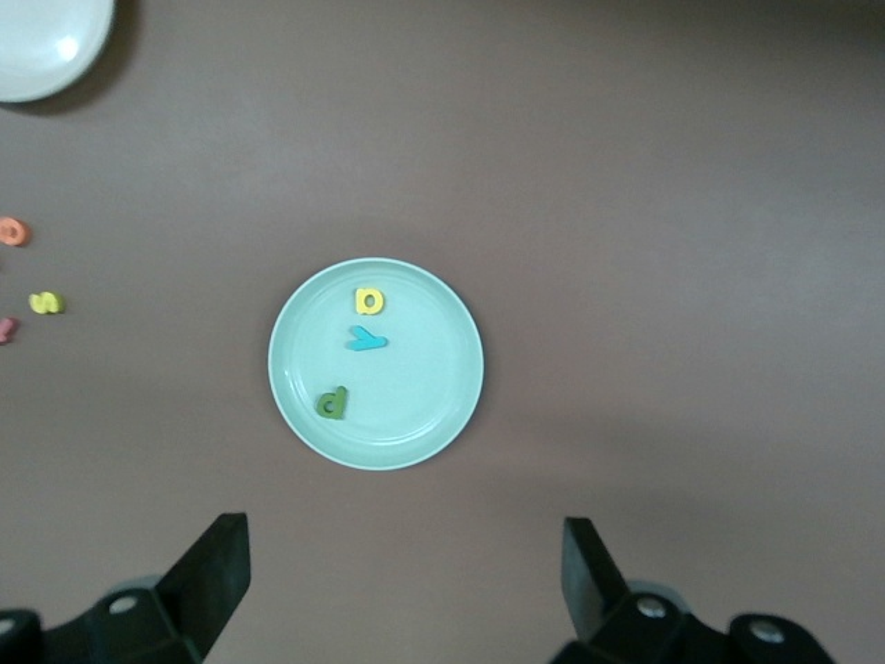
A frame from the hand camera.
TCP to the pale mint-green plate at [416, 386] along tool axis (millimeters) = 352
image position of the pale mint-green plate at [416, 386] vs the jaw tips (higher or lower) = higher
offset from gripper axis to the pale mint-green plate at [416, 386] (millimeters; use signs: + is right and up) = -14, -32
